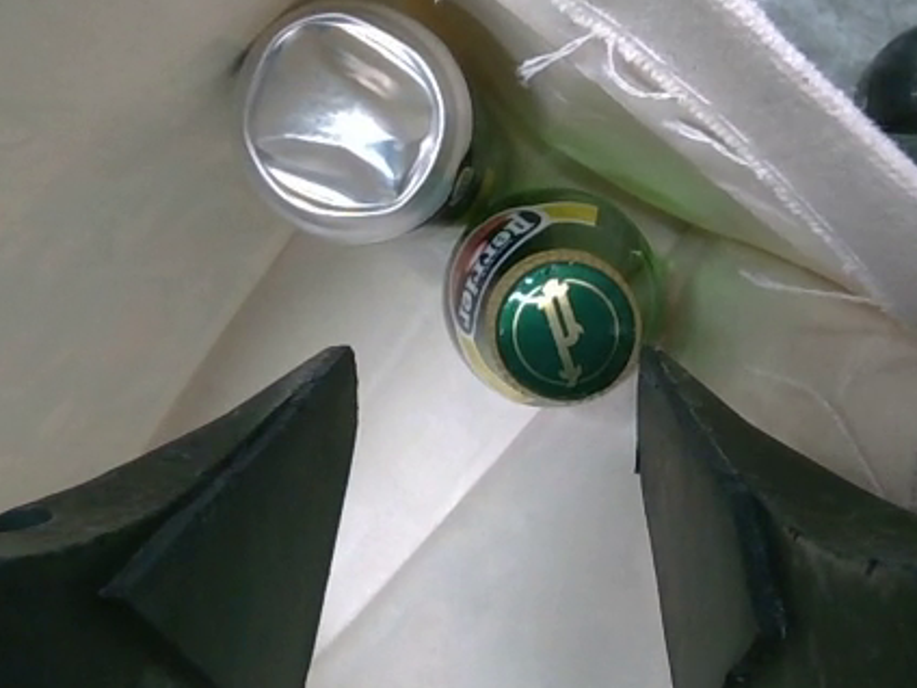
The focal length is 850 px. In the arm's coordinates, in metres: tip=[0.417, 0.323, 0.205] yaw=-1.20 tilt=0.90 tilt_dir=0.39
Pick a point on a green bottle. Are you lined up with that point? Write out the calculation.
Green bottle: pixel (552, 295)
Spot straight below the gripper: (492, 368)
Error right in the picture ≈ 0.011 m
Error up in the picture ≈ 0.013 m
Picture right, in the arm's axes = (cos(yaw), sin(yaw)) = (cos(-1.20), sin(-1.20)) = (0.362, -0.932)
Picture up, in the arm's axes = (-sin(yaw), cos(yaw)) = (0.932, 0.362)
Move = error right * picture right + error up * picture up = 0.011 * (0.362, -0.932) + 0.013 * (0.932, 0.362) = (0.016, -0.006) m
Goal = tip + move = (0.417, 0.323) + (0.016, -0.006) = (0.433, 0.317) m
Length of the move = sqrt(0.016^2 + (-0.006)^2) = 0.017 m
Lined up (within 0.02 m)? 0.017 < 0.02, so yes
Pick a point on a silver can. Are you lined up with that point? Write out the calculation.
Silver can: pixel (360, 104)
Spot straight below the gripper: (492, 368)
Error right in the picture ≈ -0.032 m
Error up in the picture ≈ 0.054 m
Picture right, in the arm's axes = (cos(yaw), sin(yaw)) = (cos(-1.20), sin(-1.20)) = (0.362, -0.932)
Picture up, in the arm's axes = (-sin(yaw), cos(yaw)) = (0.932, 0.362)
Move = error right * picture right + error up * picture up = -0.032 * (0.362, -0.932) + 0.054 * (0.932, 0.362) = (0.039, 0.049) m
Goal = tip + move = (0.417, 0.323) + (0.039, 0.049) = (0.456, 0.372) m
Length of the move = sqrt(0.039^2 + 0.049^2) = 0.063 m
Lined up (within 0.02 m)? 0.063 >= 0.02, so no
